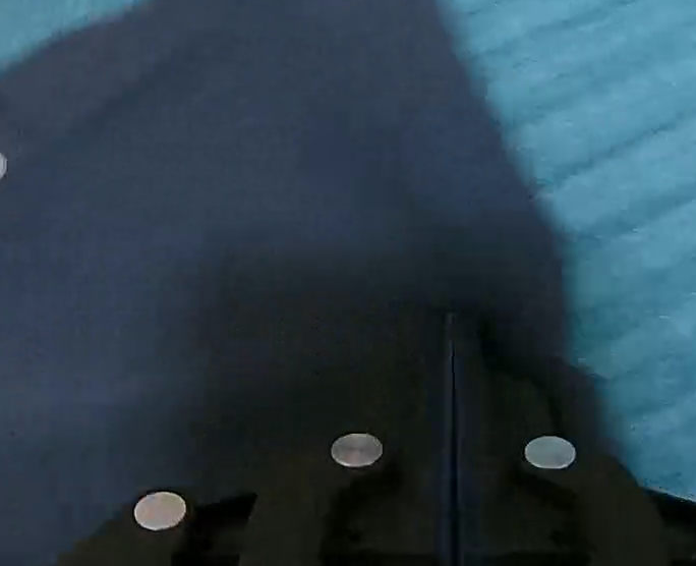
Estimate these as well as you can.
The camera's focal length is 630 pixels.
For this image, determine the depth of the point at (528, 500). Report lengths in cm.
approximately 7.7 cm
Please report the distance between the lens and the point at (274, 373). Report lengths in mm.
approximately 133 mm
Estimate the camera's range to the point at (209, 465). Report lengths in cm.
approximately 13.4 cm
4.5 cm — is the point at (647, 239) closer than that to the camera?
no
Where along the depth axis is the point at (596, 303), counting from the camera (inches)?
approximately 4.4 in
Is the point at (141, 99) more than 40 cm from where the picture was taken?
no
